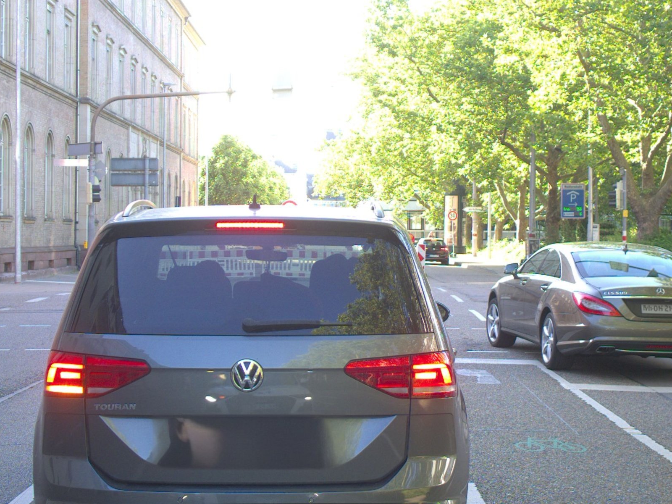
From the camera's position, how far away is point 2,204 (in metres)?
37.8

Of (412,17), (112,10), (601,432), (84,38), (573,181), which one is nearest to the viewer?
(601,432)

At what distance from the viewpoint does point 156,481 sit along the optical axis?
5.33 meters

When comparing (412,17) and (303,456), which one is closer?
(303,456)

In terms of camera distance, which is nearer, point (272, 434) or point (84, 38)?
point (272, 434)

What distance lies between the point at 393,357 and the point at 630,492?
3.81 m

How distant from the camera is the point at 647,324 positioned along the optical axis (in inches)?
584

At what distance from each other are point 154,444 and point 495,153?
61.0 m

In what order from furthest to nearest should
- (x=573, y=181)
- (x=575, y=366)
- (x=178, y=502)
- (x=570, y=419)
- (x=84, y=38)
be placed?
(x=573, y=181) > (x=84, y=38) > (x=575, y=366) > (x=570, y=419) > (x=178, y=502)

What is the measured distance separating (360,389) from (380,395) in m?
0.08

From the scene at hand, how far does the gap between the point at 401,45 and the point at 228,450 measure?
5880cm

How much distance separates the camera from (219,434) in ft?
17.4

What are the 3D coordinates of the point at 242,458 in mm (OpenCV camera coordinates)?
(-344, 757, 5301)

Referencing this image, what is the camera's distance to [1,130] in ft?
124

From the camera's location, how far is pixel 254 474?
533 centimetres

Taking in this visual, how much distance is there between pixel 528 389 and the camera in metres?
14.1

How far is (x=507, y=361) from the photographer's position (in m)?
16.9

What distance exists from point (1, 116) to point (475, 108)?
2730 centimetres

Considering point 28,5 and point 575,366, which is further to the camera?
point 28,5

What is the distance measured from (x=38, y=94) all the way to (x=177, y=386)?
124 ft

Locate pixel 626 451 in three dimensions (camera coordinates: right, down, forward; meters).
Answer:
(2.06, 1.40, 10.24)

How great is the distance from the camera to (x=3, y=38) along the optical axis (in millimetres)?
37757

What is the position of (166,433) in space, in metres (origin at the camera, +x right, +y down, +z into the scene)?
(-0.63, 0.67, 5.35)
